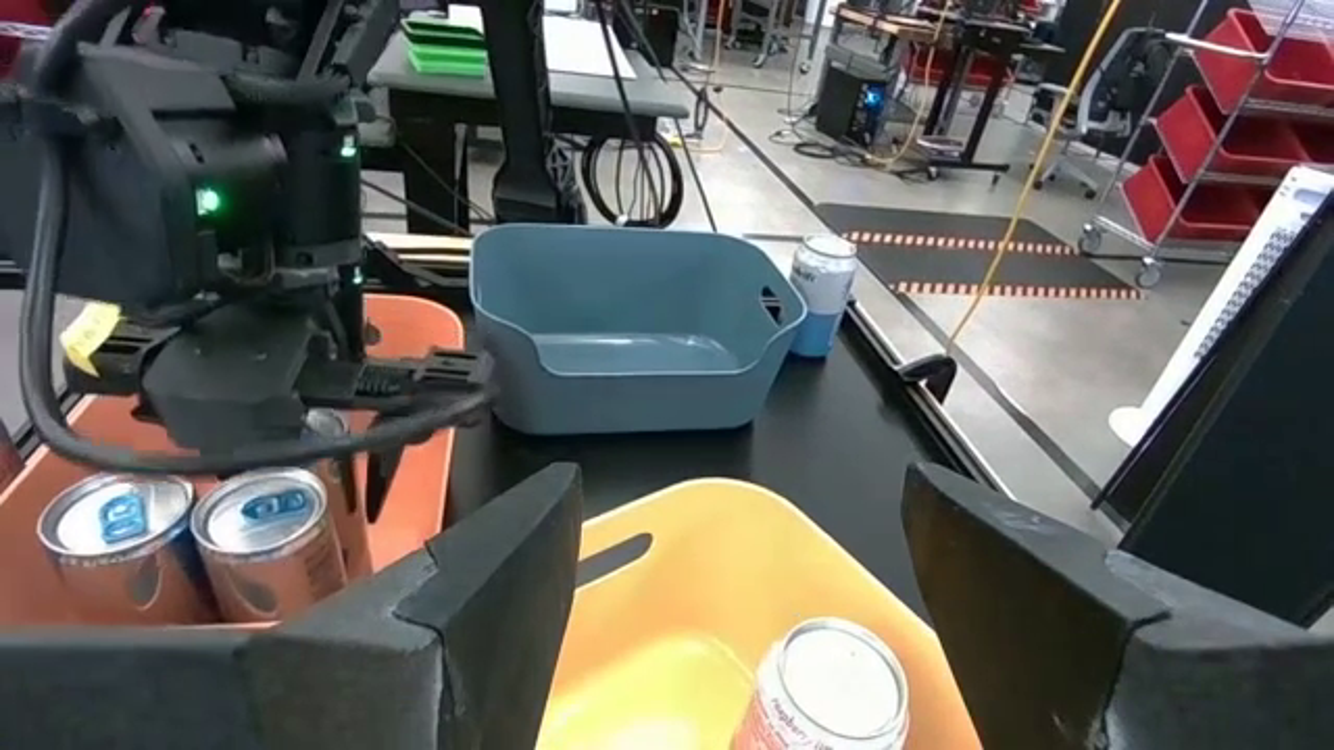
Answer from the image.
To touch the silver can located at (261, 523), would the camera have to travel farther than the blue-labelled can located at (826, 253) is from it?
No.
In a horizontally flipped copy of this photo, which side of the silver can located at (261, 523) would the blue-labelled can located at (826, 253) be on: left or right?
Left.
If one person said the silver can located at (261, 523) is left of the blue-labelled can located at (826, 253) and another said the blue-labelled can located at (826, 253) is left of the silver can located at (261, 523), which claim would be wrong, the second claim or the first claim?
The second claim.
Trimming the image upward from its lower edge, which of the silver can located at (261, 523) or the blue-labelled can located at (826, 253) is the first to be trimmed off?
The silver can.
